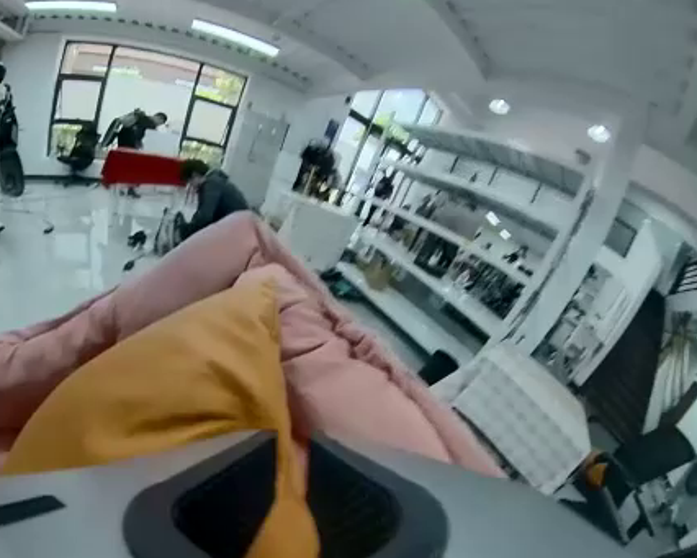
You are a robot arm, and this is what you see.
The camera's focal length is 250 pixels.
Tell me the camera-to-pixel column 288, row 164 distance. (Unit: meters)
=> 4.54 metres
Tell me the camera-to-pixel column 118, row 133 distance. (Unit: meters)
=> 2.32 metres
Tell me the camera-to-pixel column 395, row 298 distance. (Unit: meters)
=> 2.59 metres
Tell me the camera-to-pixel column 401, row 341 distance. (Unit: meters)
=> 2.16 metres
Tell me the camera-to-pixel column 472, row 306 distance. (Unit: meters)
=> 2.03 metres
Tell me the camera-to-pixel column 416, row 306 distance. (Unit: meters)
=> 2.64 metres
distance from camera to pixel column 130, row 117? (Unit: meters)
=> 2.30 metres
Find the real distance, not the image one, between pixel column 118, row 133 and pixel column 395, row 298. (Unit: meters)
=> 4.25 metres
